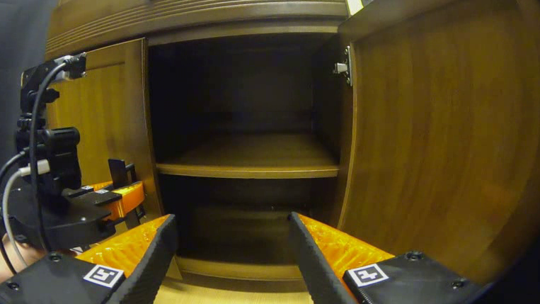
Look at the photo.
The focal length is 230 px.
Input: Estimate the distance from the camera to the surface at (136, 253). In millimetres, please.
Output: 91 millimetres
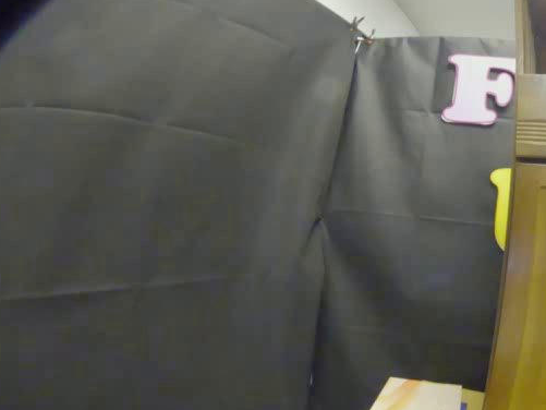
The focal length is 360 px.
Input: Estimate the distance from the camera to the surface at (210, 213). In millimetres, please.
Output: 910 millimetres
